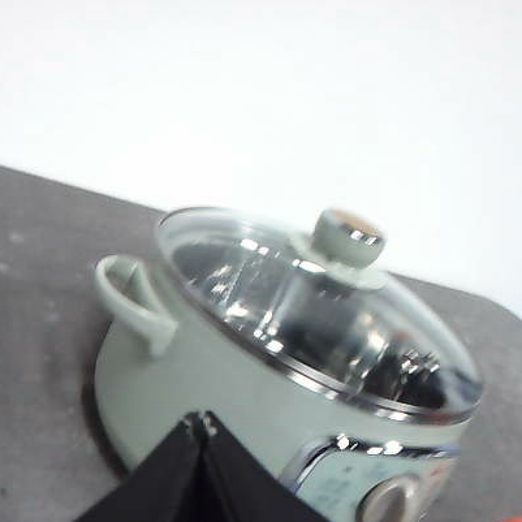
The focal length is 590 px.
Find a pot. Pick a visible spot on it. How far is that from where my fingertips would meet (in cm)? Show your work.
Where the fingertips would meet: at (198, 430), depth ≈ 13.3 cm
Pot: at (336, 431), depth ≈ 30.6 cm
Ahead = object depth - fingertip depth = 30.6 - 13.3 = 17.3 cm
Right of the fingertips ≈ 7.1 cm
Down from the fingertips ≈ 3.5 cm
Distance = √(ahead² + right² + down²) = √(17.3² + 7.1² + 3.5²) = 19.0 cm
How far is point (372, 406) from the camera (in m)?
0.30
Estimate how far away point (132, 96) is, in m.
0.76
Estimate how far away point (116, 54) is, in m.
0.73
